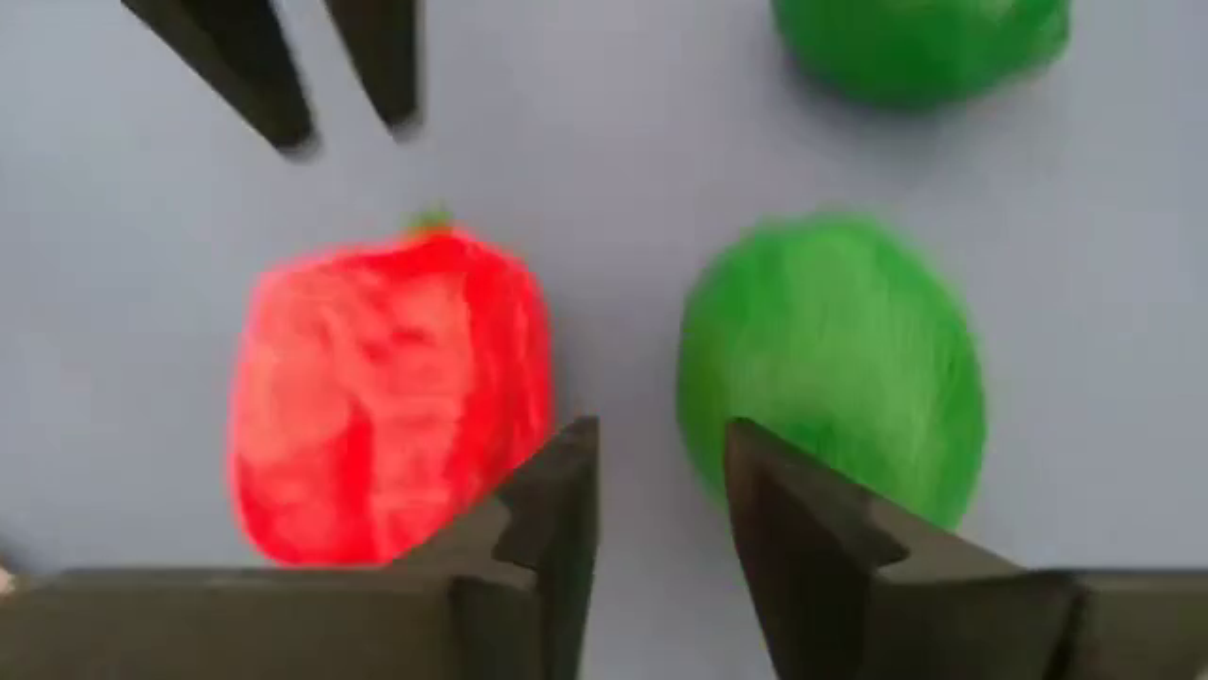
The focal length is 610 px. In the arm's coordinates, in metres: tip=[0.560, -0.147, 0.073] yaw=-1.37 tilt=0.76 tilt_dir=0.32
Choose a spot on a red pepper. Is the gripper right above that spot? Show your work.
Red pepper: at (387, 425)
Where the gripper would land: (673, 504)
Gap right in the image ≈ -0.054 m
Gap up in the image ≈ 0.007 m
Image right, in the arm's axes = (cos(yaw), sin(yaw)) = (cos(-1.37), sin(-1.37)) = (0.199, -0.980)
Image up, in the arm's axes = (-sin(yaw), cos(yaw)) = (0.980, 0.199)
Move = gap right * image right + gap up * image up = -0.054 * (0.199, -0.980) + 0.007 * (0.980, 0.199) = (-0.004, 0.054) m
New position = tip + move = (0.560, -0.147) + (-0.004, 0.054) = (0.556, -0.093) m
Distance to move = sqrt((-0.004)^2 + 0.054^2) = 0.054 m
Lined up (within 0.02 m)? 0.054 >= 0.02, so no
